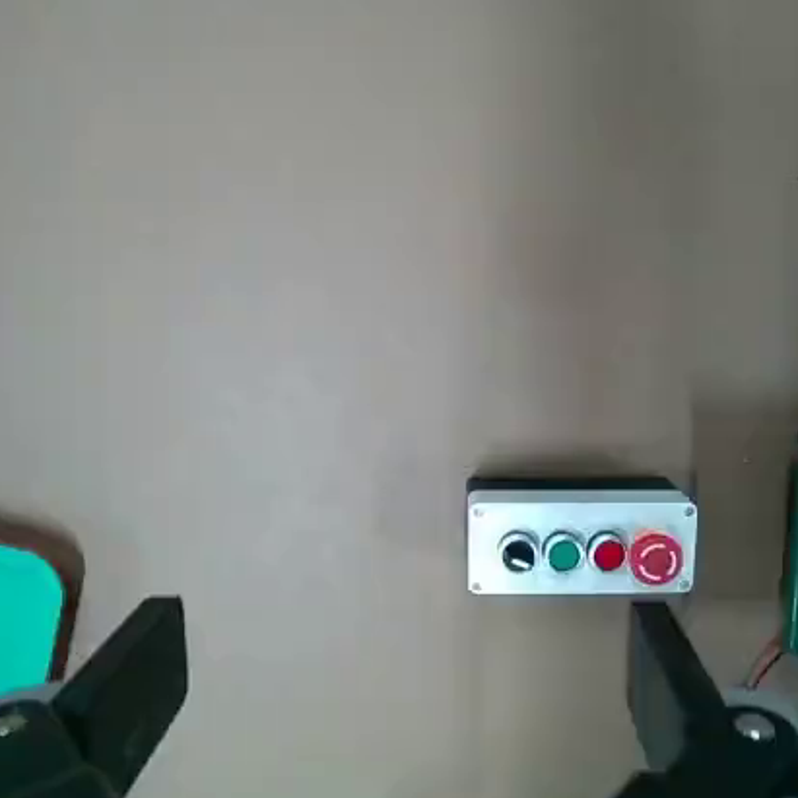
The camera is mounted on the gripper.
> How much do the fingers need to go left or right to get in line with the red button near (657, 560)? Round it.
15 centimeters to the right.
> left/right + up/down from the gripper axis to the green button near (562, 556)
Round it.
8 centimeters to the right, 14 centimeters down.
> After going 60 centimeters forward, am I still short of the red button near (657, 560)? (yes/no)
No.
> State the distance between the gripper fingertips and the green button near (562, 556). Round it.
41 centimeters.
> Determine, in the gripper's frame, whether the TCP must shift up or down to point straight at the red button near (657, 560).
Down.
